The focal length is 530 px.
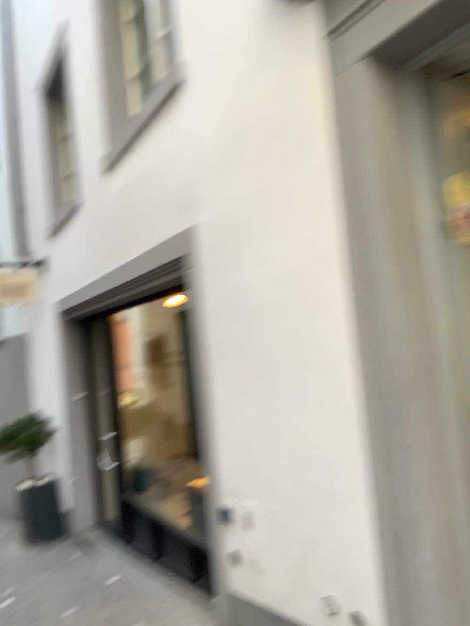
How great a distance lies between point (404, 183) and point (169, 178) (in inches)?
60.1

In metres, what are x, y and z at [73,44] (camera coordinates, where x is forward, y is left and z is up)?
(4.38, 1.34, 2.18)

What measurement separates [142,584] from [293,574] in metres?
2.38

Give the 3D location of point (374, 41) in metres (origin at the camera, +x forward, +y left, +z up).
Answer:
(1.72, -0.46, 0.87)

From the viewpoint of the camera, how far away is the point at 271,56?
2127 millimetres

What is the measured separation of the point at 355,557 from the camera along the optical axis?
1881 mm

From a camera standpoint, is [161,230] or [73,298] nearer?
[161,230]

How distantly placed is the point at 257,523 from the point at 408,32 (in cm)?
206

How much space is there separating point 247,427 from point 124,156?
215cm

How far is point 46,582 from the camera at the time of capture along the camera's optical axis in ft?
14.7

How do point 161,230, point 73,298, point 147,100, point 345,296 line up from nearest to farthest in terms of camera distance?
point 345,296 → point 161,230 → point 147,100 → point 73,298

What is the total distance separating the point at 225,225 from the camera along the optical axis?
8.21 feet

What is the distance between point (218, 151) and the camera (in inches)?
99.2

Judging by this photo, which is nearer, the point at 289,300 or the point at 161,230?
the point at 289,300

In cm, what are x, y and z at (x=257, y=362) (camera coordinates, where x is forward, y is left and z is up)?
(235, -10, -25)

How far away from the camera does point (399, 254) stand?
1.82 metres

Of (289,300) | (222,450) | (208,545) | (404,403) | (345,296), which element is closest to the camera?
(404,403)

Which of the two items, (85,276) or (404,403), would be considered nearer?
(404,403)

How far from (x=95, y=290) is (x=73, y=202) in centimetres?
94

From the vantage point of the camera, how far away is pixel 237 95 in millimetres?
2346

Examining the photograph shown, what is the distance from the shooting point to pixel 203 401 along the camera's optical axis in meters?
2.76

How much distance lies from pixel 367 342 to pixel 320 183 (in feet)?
2.00

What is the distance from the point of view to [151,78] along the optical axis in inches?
134
